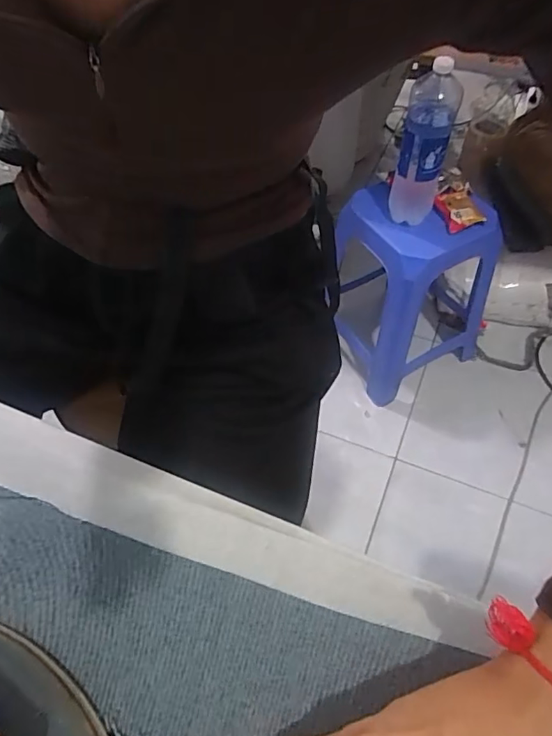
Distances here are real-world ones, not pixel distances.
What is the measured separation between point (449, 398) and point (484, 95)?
1121 mm

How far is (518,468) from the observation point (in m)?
1.295

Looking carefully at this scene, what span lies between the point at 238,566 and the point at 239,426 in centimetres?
15.8

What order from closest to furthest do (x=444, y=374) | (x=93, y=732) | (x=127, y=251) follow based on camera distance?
1. (x=93, y=732)
2. (x=127, y=251)
3. (x=444, y=374)

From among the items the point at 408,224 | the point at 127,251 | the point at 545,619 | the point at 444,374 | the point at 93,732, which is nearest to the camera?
the point at 545,619

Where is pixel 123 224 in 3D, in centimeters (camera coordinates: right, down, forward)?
(-13.3, -12.5, 44.4)

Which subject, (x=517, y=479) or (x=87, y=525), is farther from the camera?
(x=517, y=479)

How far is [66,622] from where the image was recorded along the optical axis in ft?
1.147

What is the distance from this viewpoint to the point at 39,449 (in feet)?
1.388

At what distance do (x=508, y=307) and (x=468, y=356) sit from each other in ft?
0.634

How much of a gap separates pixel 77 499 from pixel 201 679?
162 mm

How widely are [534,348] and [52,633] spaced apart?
153.0 cm

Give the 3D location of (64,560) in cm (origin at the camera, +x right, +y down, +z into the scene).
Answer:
(-15.6, 14.2, 37.3)

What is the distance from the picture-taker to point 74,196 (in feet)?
1.466

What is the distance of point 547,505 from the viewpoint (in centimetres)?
123.6

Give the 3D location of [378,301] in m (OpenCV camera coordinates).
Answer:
(0.318, -0.207, 1.579)

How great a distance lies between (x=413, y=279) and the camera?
42.42 inches

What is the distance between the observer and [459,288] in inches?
59.68

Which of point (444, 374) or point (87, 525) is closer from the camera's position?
point (87, 525)

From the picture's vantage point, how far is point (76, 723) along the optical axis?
11.72 inches

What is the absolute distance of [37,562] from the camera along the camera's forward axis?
1.223 ft

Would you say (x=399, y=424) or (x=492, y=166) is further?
(x=492, y=166)

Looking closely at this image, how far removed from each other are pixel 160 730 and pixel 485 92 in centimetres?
204.9
